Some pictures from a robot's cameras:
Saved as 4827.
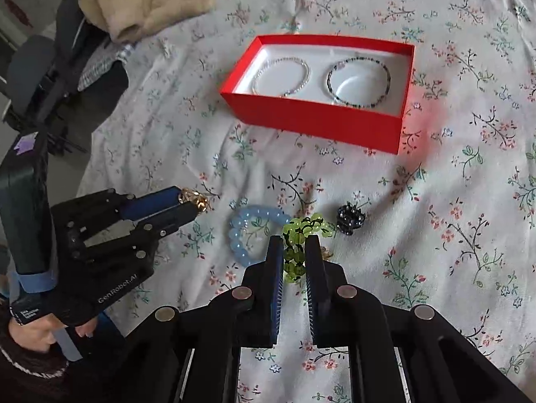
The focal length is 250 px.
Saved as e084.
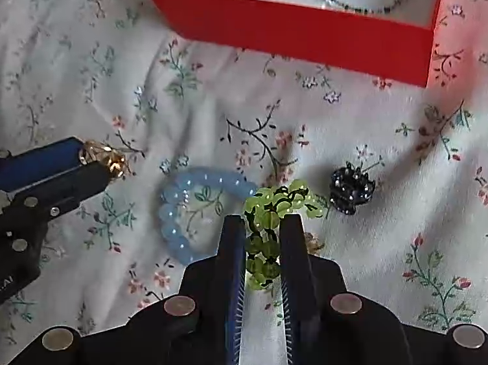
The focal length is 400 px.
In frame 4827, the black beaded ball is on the right.
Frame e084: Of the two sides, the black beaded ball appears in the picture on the right.
